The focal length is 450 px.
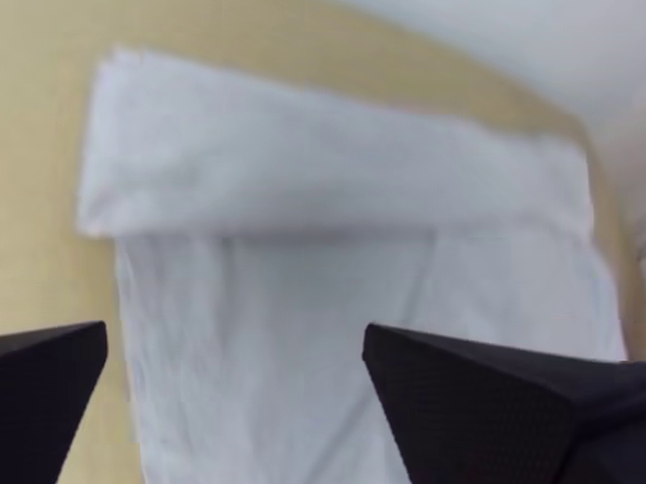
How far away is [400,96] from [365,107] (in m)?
0.068

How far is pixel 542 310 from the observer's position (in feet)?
1.455

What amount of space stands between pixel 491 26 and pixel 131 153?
0.601 m

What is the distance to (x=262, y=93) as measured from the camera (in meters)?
0.357

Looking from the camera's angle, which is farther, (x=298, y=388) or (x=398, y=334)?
(x=298, y=388)

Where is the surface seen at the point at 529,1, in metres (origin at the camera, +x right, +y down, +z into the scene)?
(0.348, -0.365, 0.575)

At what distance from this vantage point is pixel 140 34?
319mm

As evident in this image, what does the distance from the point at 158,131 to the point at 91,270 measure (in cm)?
11.5

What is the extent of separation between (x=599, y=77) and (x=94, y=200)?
987 millimetres

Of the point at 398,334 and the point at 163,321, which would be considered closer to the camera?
the point at 398,334

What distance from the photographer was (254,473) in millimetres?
228

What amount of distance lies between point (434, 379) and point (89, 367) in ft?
0.242

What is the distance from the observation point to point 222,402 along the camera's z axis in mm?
236

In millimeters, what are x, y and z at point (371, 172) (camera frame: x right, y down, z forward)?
(43, -59, 382)

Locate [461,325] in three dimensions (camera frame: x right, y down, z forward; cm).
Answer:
(12.0, 7.1, 36.2)

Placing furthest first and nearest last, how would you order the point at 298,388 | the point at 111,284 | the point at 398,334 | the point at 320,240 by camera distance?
the point at 320,240 → the point at 298,388 → the point at 111,284 → the point at 398,334

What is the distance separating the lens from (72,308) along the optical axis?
0.696 ft

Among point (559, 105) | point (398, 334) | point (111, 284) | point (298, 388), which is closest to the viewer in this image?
point (398, 334)

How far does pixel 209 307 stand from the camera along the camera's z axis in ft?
0.842

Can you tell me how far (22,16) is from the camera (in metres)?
0.265

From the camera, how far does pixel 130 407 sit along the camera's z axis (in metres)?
0.208

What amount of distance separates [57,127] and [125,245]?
0.320ft

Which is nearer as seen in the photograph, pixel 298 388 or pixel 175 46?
pixel 298 388
